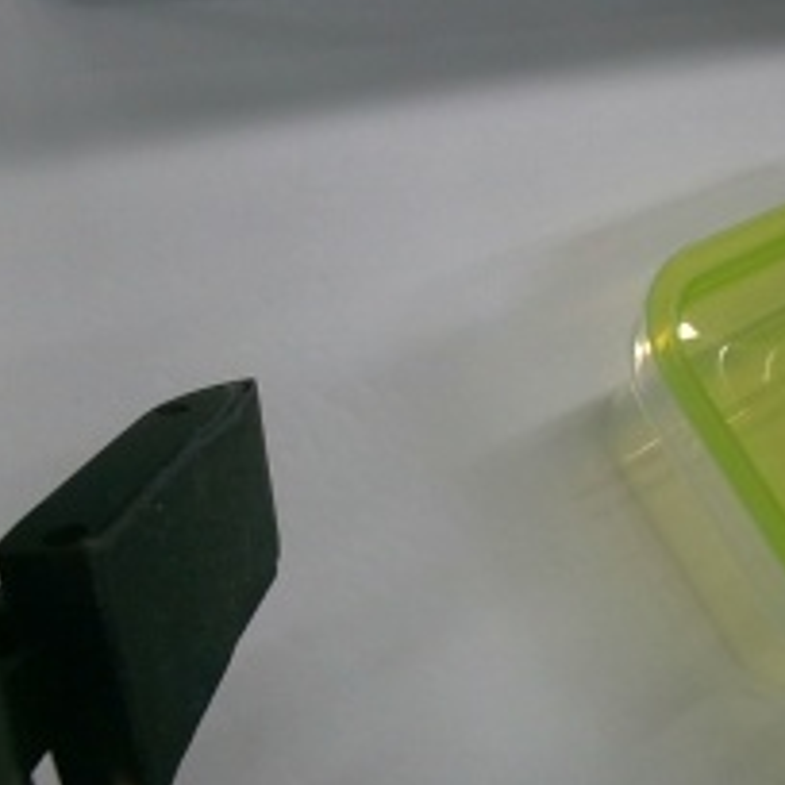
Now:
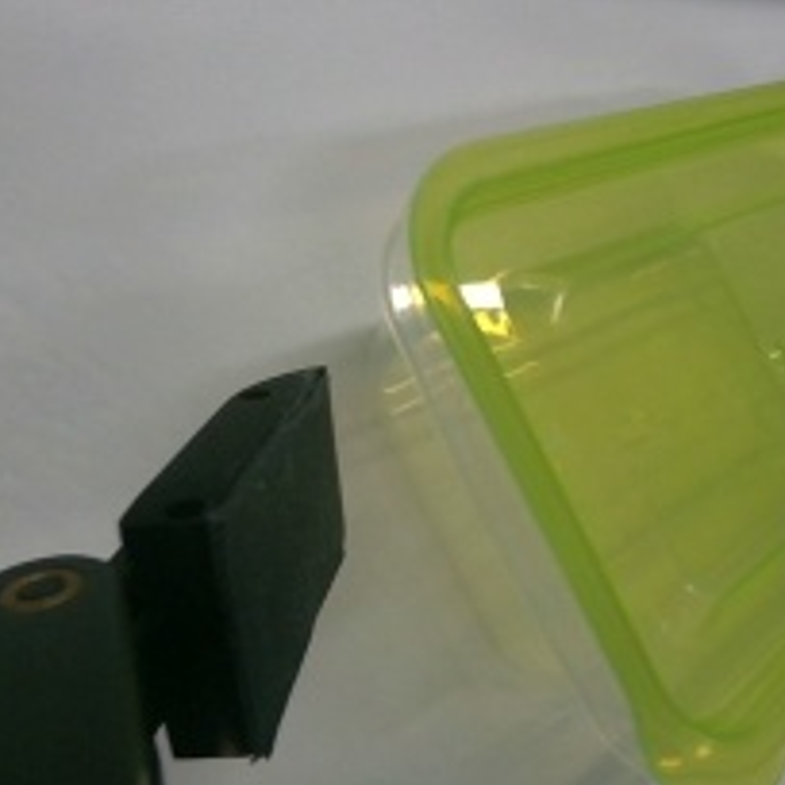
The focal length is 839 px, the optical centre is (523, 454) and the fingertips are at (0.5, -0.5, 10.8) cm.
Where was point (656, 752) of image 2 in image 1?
out of view
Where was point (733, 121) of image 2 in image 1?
out of view
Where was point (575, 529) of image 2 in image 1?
out of view
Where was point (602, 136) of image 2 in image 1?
out of view
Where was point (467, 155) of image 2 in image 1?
[691, 254]
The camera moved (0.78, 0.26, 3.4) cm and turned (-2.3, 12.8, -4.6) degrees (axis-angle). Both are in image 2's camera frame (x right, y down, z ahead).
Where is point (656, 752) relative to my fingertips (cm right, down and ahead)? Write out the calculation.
Same point in image 1: out of view, so can't triangulate
Depth ~ 12.2 cm
Right of the camera = (x - centre x) * depth / focal length = (656 - 523) * 12.2 / 839 = 1.9 cm
Down from the camera = (y - centre y) * depth / focal length = (752 - 454) * 12.2 / 839 = 4.3 cm
Offset = (right, down, depth) - fingertips = (1.9, 4.3, 12.2) - (0.5, -0.5, 10.8) = (1.4, 4.8, 1.4) cm
Between the fingers? no
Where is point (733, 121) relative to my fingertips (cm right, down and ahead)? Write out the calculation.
Same point in image 1: out of view, so can't triangulate
Depth ~ 18.1 cm
Right of the camera = (x - centre x) * depth / focal length = (733 - 523) * 18.1 / 839 = 4.5 cm
Down from the camera = (y - centre y) * depth / focal length = (121 - 454) * 18.1 / 839 = -7.2 cm
Offset = (right, down, depth) - fingertips = (4.5, -7.2, 18.1) - (0.5, -0.5, 10.8) = (4.0, -6.7, 7.3) cm
Between the fingers? no
